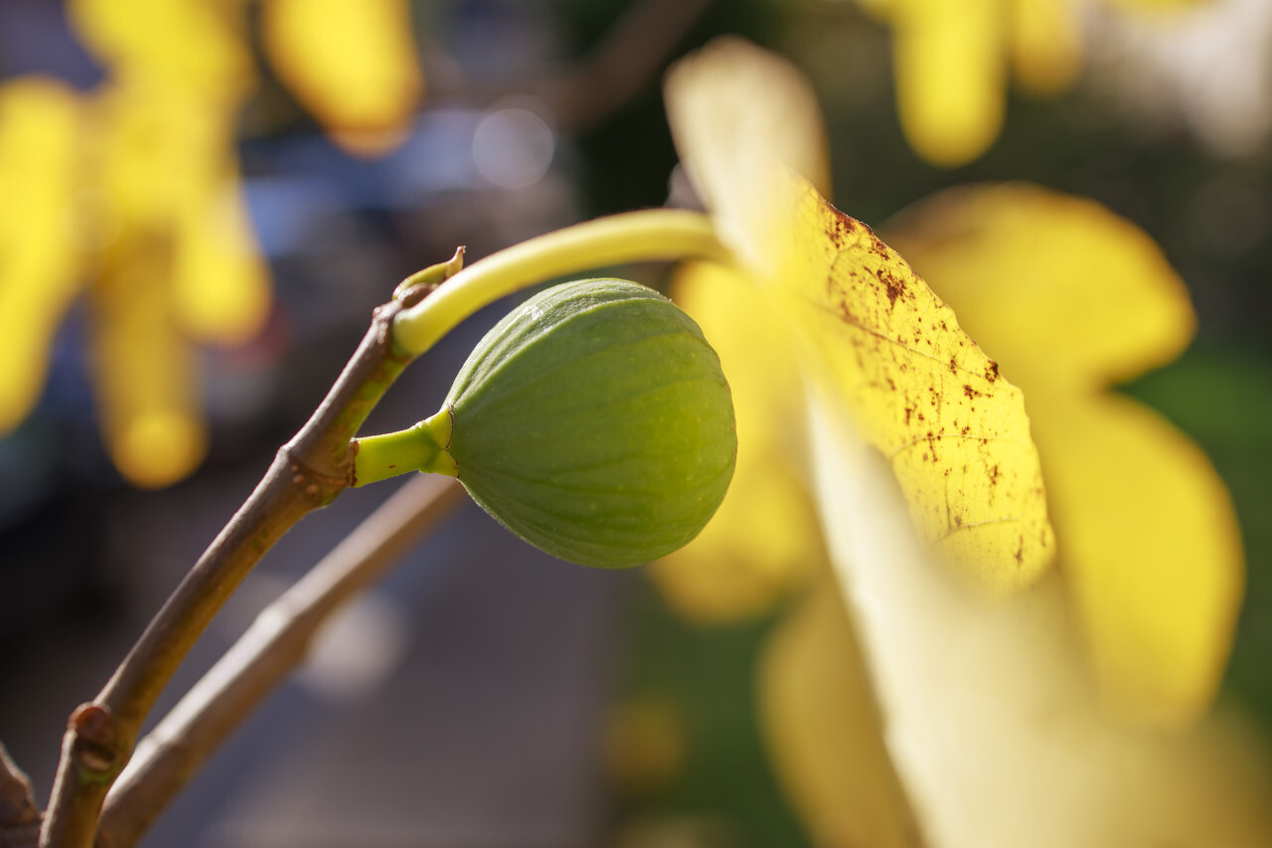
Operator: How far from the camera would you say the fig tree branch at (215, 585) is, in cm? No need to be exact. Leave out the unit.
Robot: 17
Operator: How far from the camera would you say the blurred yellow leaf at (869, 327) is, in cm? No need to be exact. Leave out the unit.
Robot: 17
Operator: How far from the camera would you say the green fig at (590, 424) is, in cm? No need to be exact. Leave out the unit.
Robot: 18
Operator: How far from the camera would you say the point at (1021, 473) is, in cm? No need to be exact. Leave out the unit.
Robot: 16
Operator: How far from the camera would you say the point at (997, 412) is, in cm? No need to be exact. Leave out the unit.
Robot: 16
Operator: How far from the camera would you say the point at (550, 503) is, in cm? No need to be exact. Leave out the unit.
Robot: 18
